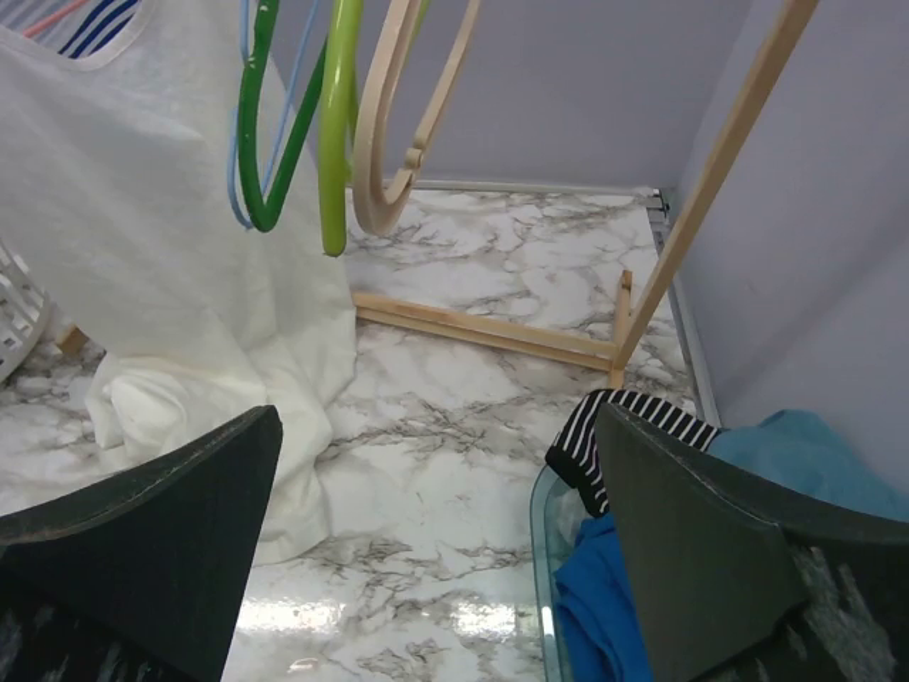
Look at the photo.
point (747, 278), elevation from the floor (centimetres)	7
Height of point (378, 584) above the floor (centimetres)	0
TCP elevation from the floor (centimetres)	39
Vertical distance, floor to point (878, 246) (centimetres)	22
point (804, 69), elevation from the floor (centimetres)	25
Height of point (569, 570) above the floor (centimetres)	6
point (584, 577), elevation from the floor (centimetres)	6
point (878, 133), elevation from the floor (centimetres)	27
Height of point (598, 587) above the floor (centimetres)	6
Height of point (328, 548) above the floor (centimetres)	0
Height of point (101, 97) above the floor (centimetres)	29
